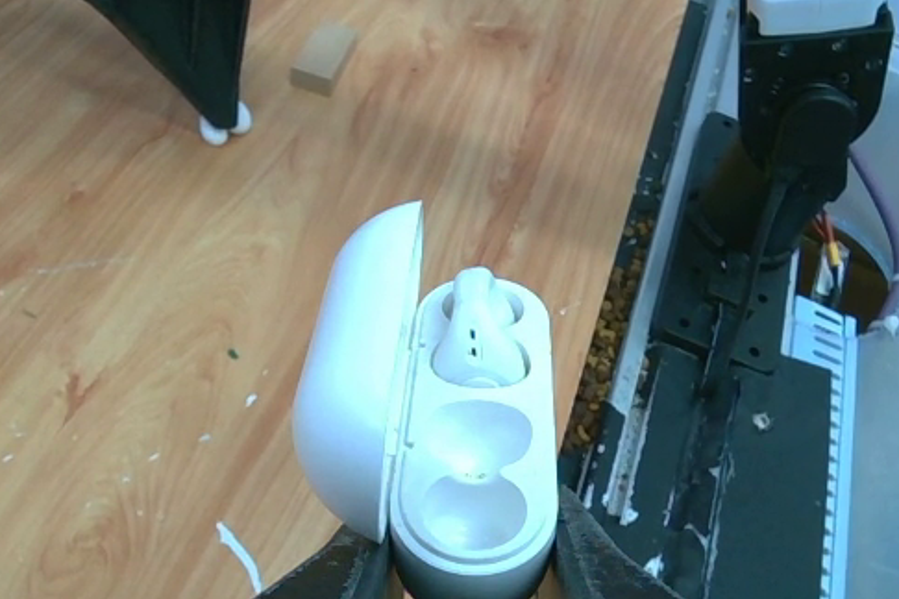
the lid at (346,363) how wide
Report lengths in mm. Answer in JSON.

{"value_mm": 14}

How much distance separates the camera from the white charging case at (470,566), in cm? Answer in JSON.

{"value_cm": 10.7}

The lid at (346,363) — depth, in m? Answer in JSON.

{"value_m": 0.106}

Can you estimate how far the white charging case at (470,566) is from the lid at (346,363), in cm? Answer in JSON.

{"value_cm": 3.2}

